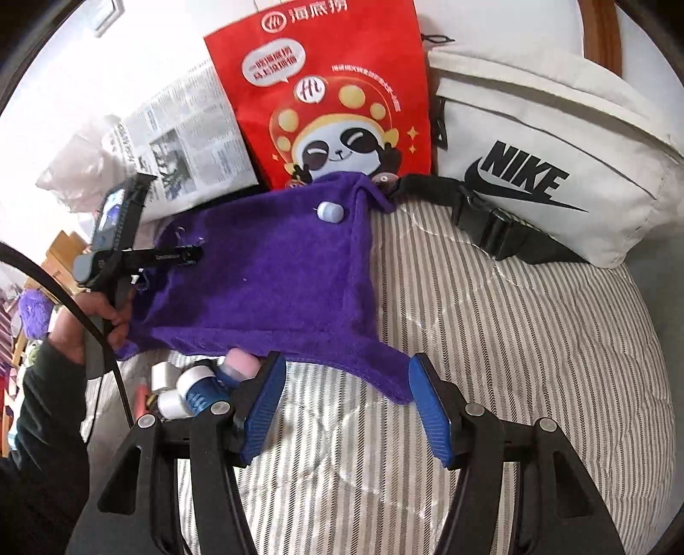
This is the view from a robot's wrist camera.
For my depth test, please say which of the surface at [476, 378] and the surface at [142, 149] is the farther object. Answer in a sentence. Of the two, the surface at [476, 378] and the surface at [142, 149], the farther is the surface at [142, 149].
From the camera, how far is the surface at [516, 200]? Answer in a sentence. From the lens, the surface at [516, 200] is about 0.223 m away.
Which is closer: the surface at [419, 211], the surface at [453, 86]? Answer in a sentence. Of the two, the surface at [419, 211] and the surface at [453, 86], the one nearest the camera is the surface at [453, 86].
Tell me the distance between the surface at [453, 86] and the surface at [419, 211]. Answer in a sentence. Between the surface at [453, 86] and the surface at [419, 211], the distance is 0.157 m.
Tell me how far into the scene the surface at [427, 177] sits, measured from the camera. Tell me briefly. The scene depth at the surface at [427, 177] is 0.290 m.
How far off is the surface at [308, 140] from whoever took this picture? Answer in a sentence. The z-distance from the camera to the surface at [308, 140] is 0.274 m.
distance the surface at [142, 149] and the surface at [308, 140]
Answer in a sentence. As the crow flies, the surface at [142, 149] to the surface at [308, 140] is 0.269 m.
